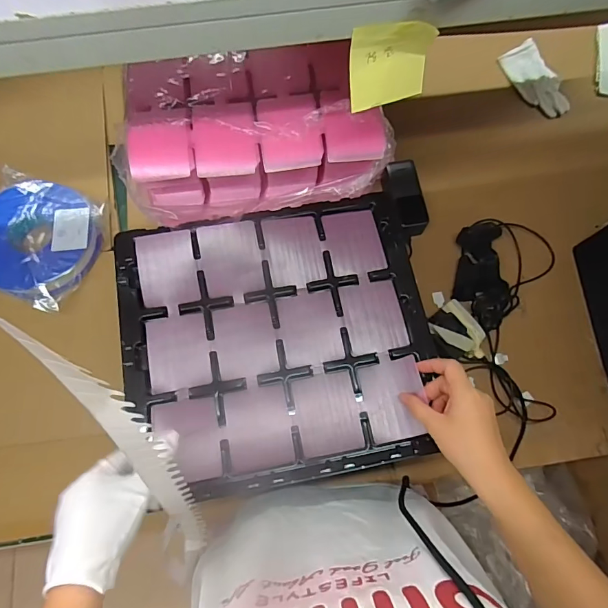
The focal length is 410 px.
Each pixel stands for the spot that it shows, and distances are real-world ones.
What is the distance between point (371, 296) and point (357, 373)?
0.323ft

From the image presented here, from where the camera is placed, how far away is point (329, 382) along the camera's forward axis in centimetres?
49.6

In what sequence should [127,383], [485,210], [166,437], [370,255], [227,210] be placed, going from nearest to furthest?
[166,437] → [127,383] → [370,255] → [227,210] → [485,210]

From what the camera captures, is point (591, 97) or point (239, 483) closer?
point (239, 483)

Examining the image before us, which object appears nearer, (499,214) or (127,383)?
(127,383)

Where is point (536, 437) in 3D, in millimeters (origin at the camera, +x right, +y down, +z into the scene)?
(372, 214, 662)

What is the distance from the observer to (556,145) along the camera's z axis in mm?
796

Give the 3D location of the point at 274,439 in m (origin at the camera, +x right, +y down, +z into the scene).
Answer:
(-0.034, 0.156, 0.475)

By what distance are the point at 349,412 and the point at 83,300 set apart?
520mm

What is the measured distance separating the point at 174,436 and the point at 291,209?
31.4cm

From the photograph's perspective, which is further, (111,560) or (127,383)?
(127,383)

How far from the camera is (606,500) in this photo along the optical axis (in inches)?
35.37

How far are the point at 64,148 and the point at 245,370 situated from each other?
0.618 metres

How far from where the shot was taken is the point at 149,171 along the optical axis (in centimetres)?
49.9

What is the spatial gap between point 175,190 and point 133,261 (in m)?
0.122

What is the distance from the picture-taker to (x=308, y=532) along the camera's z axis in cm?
39.1

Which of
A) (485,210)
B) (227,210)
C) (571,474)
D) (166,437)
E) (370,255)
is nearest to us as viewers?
(166,437)

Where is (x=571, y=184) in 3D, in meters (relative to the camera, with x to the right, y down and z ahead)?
(0.506, -0.226, 0.782)

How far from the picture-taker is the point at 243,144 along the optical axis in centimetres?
50.7

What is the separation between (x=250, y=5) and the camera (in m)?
0.306

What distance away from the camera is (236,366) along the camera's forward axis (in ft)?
1.640

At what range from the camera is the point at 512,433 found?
25.58 inches

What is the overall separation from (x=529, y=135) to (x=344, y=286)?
0.564 metres
